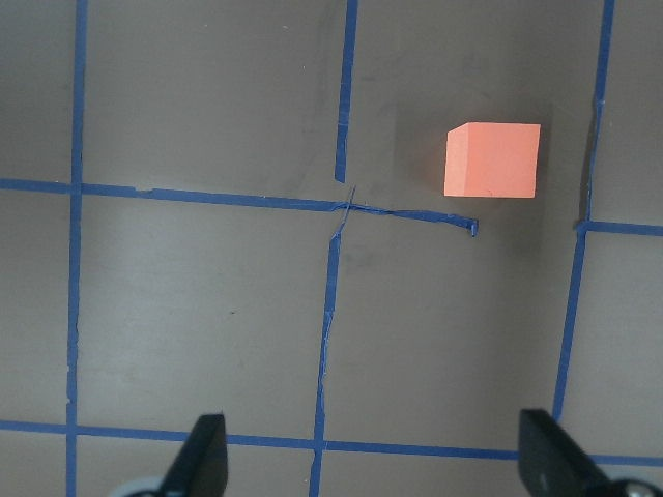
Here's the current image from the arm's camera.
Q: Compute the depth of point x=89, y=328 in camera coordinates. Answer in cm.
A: roughly 46.2 centimetres
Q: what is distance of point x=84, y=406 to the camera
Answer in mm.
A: roughly 470 millimetres
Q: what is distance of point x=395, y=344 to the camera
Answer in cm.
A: roughly 47.1 centimetres
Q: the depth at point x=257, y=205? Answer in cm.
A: roughly 45.2 centimetres
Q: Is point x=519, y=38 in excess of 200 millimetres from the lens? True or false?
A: true
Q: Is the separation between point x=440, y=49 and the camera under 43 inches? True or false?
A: true
